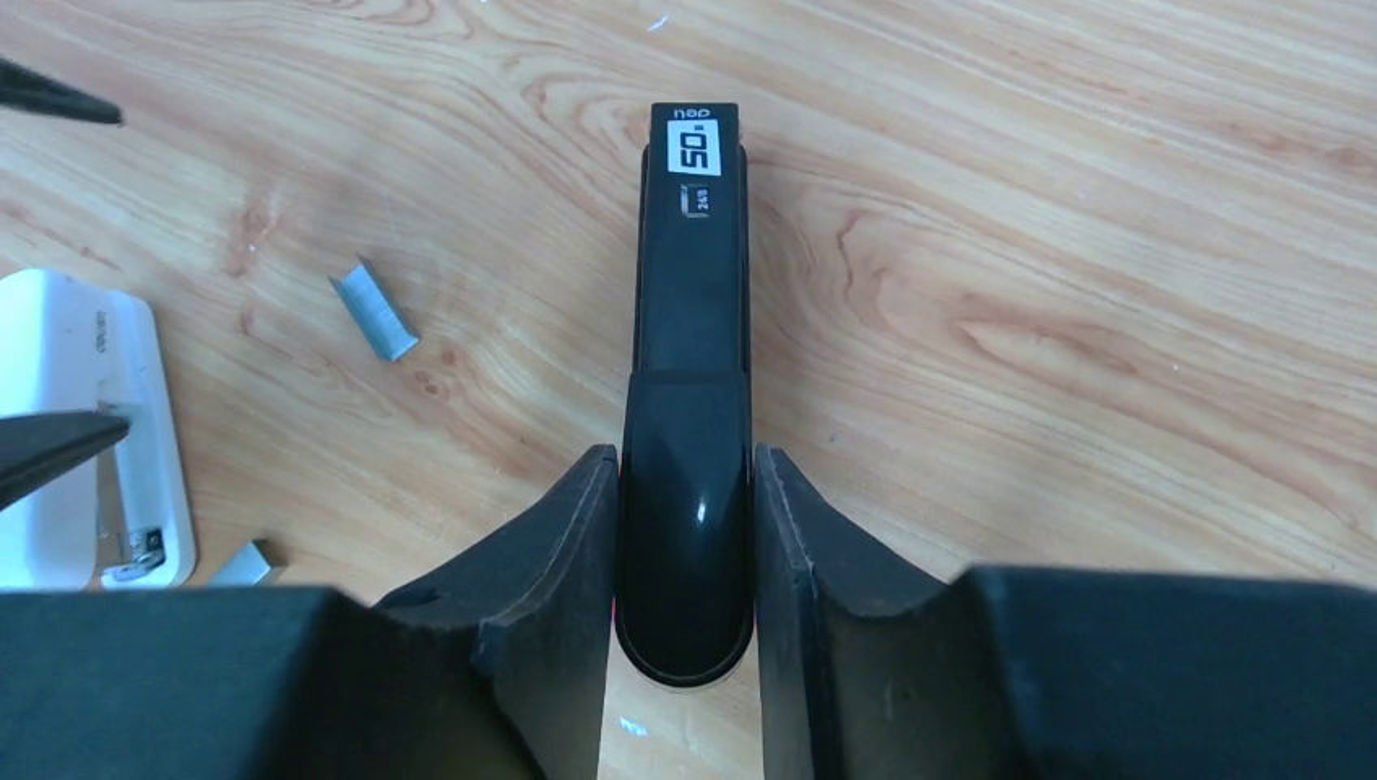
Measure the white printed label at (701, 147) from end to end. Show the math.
Actual size: about 1.3 cm
Endpoints: (668, 147), (720, 147)
Size in pixels = 720 - 668 = 52 px
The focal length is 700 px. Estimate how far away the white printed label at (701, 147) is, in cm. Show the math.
Distance = focal length * actual size / size in pixels = 700 * 1.3 / 52 = 17.5 cm
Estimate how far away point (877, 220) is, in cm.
20.8
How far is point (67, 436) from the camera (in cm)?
16.0
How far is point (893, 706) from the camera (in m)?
0.051
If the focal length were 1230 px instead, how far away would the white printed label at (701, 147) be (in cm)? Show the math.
Distance = focal length * actual size / size in pixels = 1230 * 1.3 / 52 = 30.8 cm
